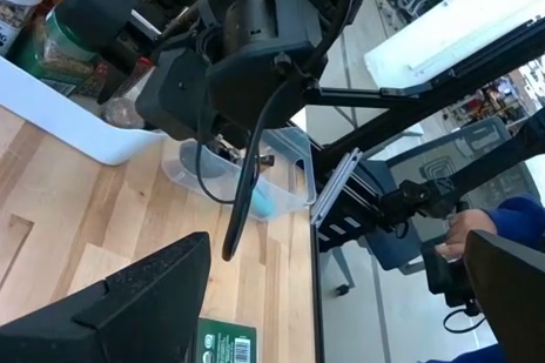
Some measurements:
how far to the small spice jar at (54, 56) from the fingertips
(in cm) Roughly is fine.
30
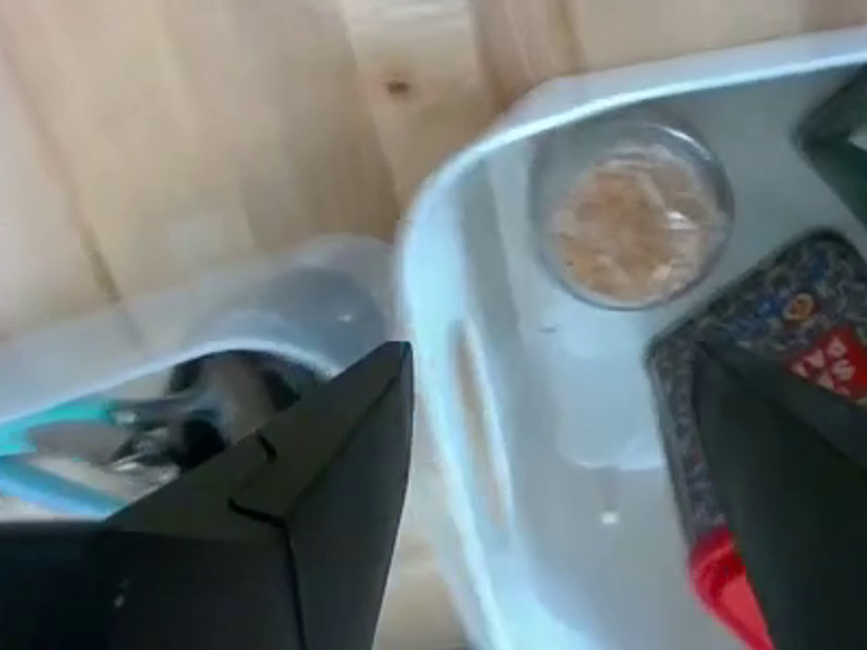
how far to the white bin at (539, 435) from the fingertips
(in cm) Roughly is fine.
11
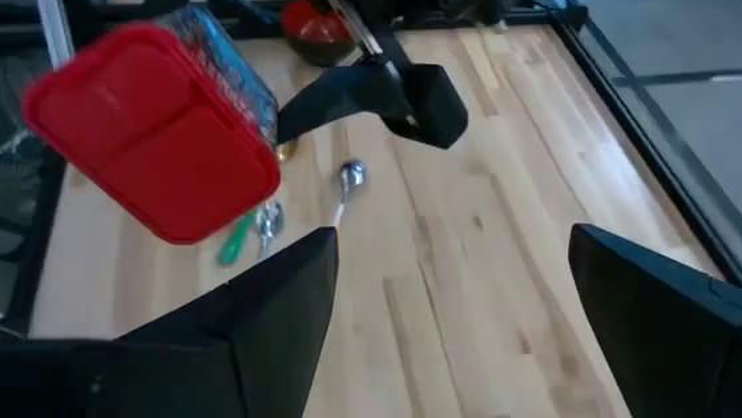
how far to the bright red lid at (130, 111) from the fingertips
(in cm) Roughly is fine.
11
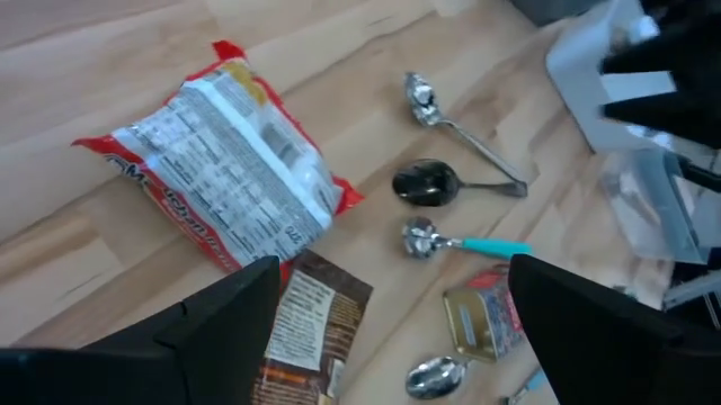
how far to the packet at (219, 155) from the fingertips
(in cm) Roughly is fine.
14
